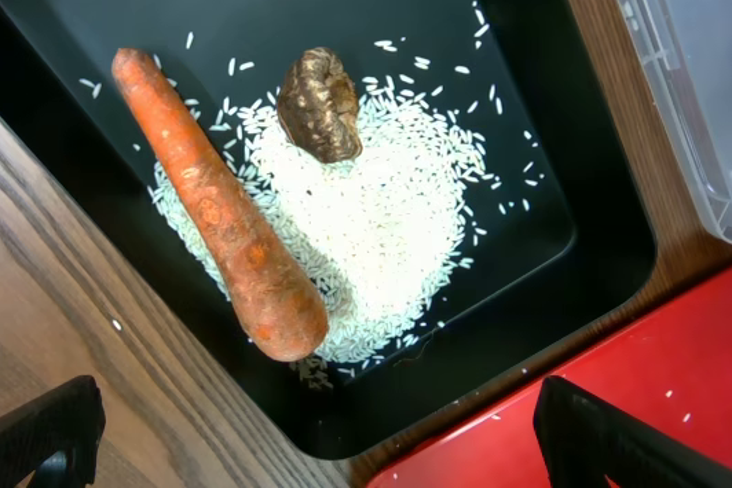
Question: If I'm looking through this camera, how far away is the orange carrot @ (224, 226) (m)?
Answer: Roughly 0.178 meters

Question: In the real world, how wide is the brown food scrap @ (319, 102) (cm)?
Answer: Roughly 3.2 centimeters

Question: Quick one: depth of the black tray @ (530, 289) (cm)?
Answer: Roughly 22.8 centimeters

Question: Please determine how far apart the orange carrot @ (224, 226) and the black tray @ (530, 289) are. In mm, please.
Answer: Roughly 157 millimeters

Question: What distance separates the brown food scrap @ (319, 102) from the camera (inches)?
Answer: Roughly 6.3 inches

